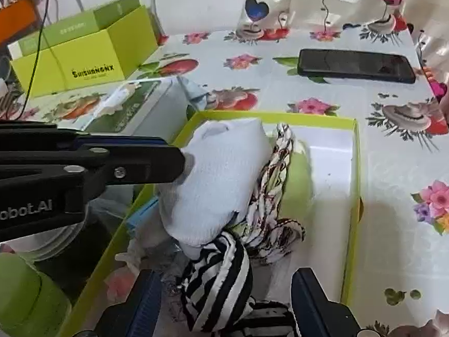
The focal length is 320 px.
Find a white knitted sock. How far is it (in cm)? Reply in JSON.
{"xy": [219, 179], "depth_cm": 17.8}
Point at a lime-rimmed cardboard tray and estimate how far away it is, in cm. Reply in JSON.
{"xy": [355, 172], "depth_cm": 22.5}
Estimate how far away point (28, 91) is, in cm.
53.9
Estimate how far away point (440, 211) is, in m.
0.209
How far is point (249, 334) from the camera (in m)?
0.152
